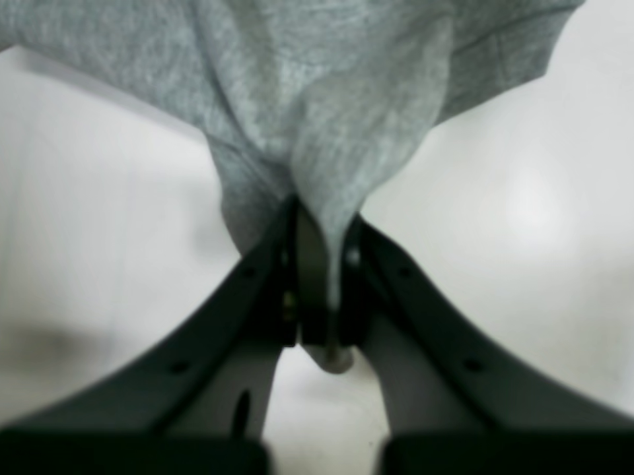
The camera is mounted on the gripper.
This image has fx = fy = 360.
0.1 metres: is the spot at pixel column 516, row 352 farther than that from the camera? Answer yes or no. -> yes
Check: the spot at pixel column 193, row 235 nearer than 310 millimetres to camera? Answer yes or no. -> yes
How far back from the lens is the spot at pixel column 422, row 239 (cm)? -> 15.0 centimetres
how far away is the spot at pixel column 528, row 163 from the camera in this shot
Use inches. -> 5.6 inches
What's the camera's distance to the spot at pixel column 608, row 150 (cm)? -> 13.7 centimetres
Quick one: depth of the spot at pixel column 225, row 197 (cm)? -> 15.5 centimetres
